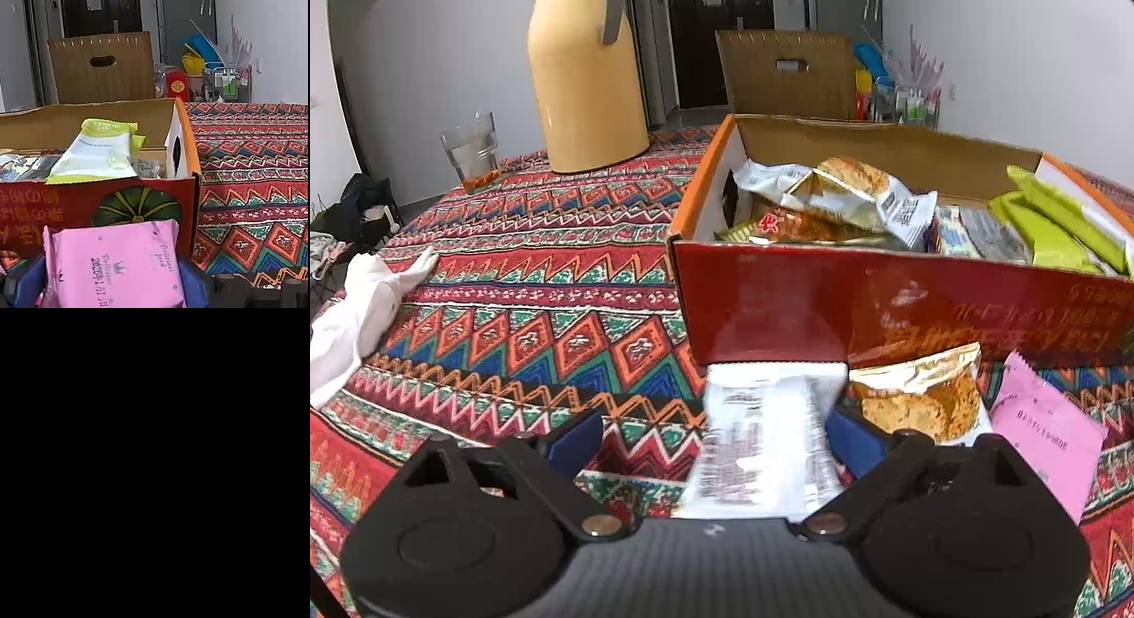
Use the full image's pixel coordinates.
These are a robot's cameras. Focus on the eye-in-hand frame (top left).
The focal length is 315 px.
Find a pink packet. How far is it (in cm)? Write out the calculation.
Location: (114, 279)
Opposite edges: (44, 289), (180, 279)
Size in the image = sqrt((180 - 44)**2 + (289 - 279)**2) = 136 px
Real size ~ 5.2 cm
Distance = focal length * real size / size in the image = 315 * 5.2 / 136 = 12.0 cm
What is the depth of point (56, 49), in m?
1.08
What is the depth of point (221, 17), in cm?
231.4
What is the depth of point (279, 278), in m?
0.19
